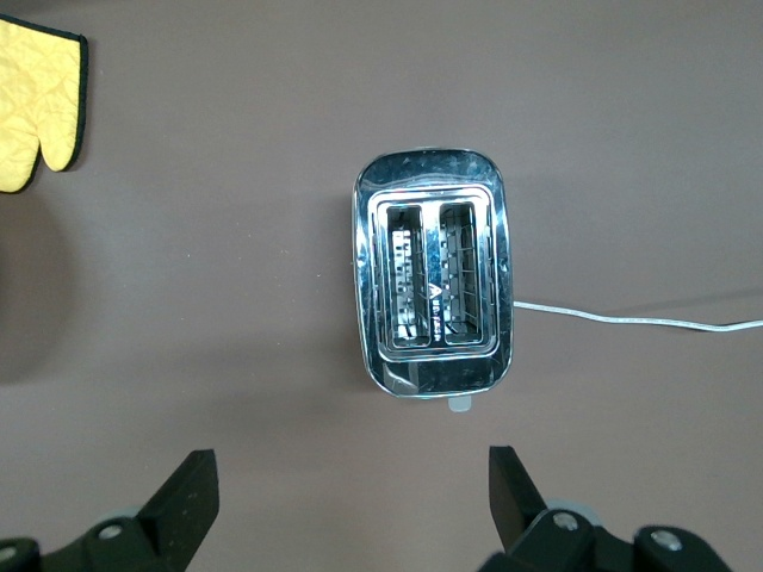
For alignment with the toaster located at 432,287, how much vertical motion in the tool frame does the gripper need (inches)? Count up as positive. 1.0
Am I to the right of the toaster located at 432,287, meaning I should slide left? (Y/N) N
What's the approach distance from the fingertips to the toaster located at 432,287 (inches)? 11.5
